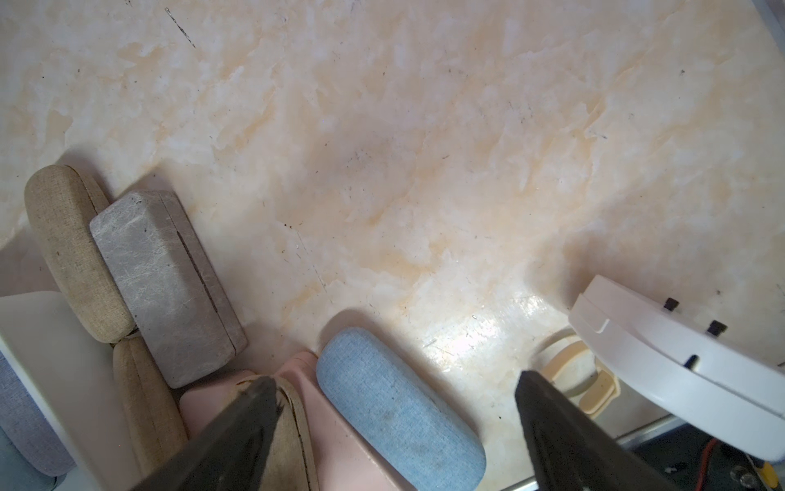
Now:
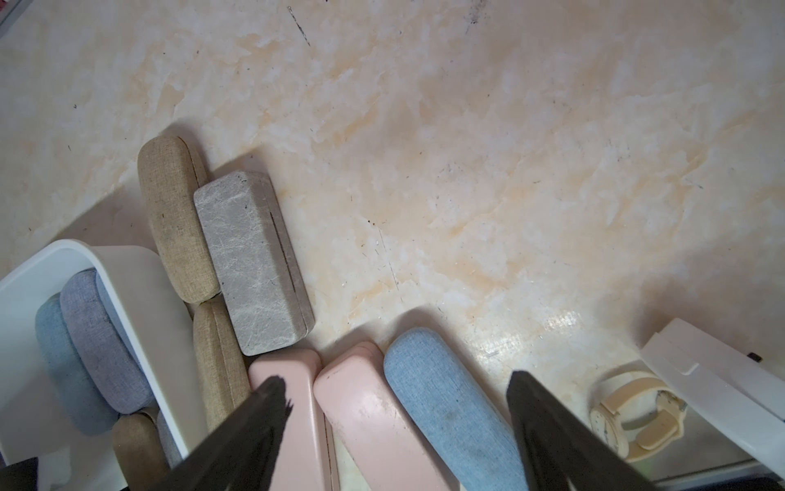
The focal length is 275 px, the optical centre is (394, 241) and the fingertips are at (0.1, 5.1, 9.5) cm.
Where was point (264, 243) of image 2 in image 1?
[171, 266]
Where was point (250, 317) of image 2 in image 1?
[170, 347]
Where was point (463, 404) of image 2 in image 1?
[399, 401]
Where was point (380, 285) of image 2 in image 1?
[308, 290]
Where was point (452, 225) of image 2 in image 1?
[369, 215]
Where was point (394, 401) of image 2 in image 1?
[332, 409]
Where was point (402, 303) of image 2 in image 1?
[332, 305]
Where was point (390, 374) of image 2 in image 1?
[322, 382]
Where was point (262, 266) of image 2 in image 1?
[172, 290]
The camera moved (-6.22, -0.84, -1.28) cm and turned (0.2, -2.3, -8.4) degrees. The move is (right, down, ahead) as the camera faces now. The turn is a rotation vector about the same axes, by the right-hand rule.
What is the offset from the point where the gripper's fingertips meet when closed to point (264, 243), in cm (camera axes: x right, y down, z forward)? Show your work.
In image 1: (171, 266)
Lens distortion: small
Corrected for the turn = (171, 266) rotated by (-0.2, 2.3, 8.4) degrees = (187, 235)
Disparity in x = 187 − 264 = -77 px
Pixels from centre = 187 − 394 = -207 px
Depth = (focal length × move right − pixels from centre × move ahead) / disparity = (275 × (-6.22) − (-207) × (-1.28)) / (-77) = (-1710.5 − 264.96) / (-77) = -1975.46 / (-77) = 25.7 cm
Right of the camera = (x − centre x) × depth / focal length = (264 − 394) × 25.7 / 275 = -12.1 cm
Down from the camera = (y − centre y) × depth / focal length = (243 − 241) × 25.7 / 275 = 0.2 cm
Offset = (right, down, depth) − fingertips = (-12.1, 0.2, 25.7) − (0.1, 5.1, 9.5) = (-12.2, -4.9, 16.2) cm
Between the fingers? no
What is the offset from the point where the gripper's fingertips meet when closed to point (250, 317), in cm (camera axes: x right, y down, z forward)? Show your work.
In image 1: (170, 347)
Lens distortion: small
Corrected for the turn = (170, 347) rotated by (-0.2, 2.3, 8.4) degrees = (175, 313)
Disparity in x = 175 − 250 = -75 px
Pixels from centre = 175 − 394 = -219 px
Depth = (focal length × move right − pixels from centre × move ahead) / disparity = (275 × (-6.22) − (-219) × (-1.28)) / (-75) = (-1710.5 − 280.32) / (-75) = -1990.82 / (-75) = 26.5 cm
Right of the camera ≈ -13.9 cm
Down from the camera ≈ 6.8 cm
Offset = (right, down, depth) − fingertips = (-13.9, 6.8, 26.5) − (0.1, 5.1, 9.5) = (-14.0, 1.7, 17.0) cm
Between the fingers? no
